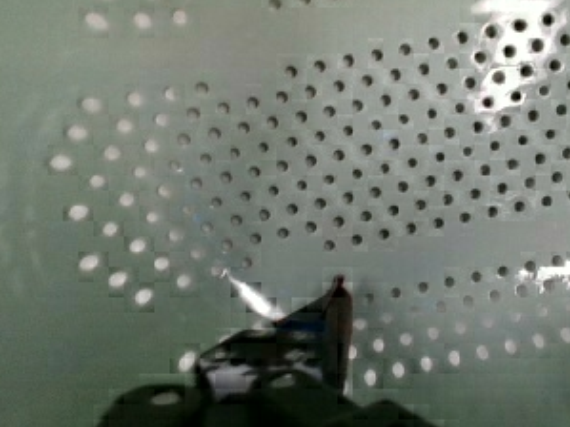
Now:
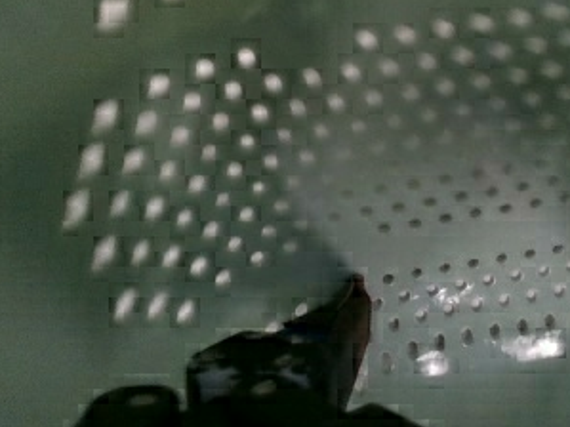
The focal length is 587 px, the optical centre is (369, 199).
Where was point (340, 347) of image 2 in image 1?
on the gripper
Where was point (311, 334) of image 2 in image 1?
on the gripper
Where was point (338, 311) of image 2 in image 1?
on the gripper
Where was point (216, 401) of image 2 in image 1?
on the gripper
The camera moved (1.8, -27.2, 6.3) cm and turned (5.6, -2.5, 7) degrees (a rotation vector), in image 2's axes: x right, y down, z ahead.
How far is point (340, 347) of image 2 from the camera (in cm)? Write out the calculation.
Match in image 1: it moves with the camera, so can't triangulate
Depth ≈ 12.9 cm
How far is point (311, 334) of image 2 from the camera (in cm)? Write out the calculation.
Match in image 1: it moves with the camera, so can't triangulate
Depth ≈ 12.5 cm
